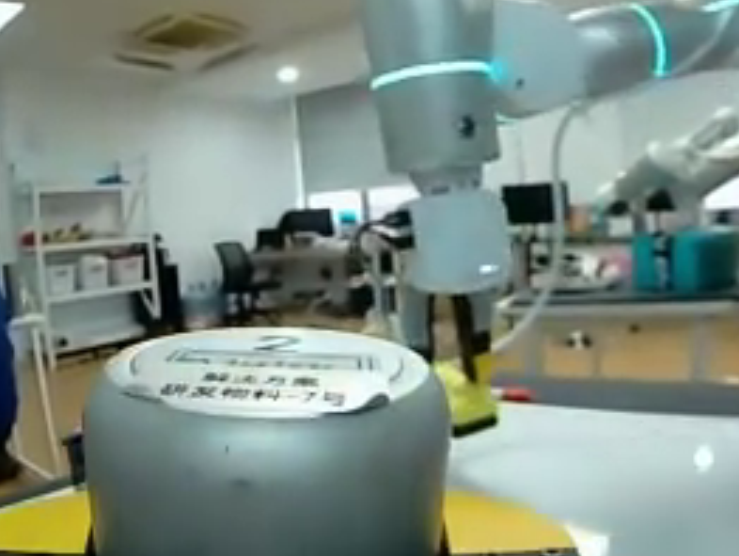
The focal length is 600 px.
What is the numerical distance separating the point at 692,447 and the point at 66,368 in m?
4.663

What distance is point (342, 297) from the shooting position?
19.329 feet

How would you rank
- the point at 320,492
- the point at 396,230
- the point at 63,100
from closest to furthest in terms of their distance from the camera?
the point at 320,492, the point at 396,230, the point at 63,100

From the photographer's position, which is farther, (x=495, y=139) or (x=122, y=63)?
(x=122, y=63)

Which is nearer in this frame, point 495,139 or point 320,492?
point 320,492

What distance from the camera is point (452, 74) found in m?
0.432

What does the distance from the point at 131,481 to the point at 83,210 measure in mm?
5378

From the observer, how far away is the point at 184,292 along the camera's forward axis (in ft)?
18.204

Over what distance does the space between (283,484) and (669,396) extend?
30.72 inches

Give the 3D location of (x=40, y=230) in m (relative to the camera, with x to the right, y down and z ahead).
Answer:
(-2.628, -0.366, 4.279)

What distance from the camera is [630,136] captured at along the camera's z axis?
4.745m

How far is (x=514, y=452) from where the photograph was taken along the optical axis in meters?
0.599

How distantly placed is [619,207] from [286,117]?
5.148 meters

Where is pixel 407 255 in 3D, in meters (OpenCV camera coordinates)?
(0.031, -0.018, 0.489)

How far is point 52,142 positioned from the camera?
458.9 cm

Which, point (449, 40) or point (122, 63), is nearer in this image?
point (449, 40)

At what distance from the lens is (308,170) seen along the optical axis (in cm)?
625.8

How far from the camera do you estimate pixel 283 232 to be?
241.04 inches

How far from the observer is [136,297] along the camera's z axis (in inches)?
200.97

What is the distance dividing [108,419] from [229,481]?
0.019 meters

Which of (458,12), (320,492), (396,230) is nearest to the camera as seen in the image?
(320,492)

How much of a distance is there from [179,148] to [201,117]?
1.402 feet

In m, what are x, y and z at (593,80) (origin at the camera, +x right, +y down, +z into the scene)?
(0.207, -0.172, 0.493)
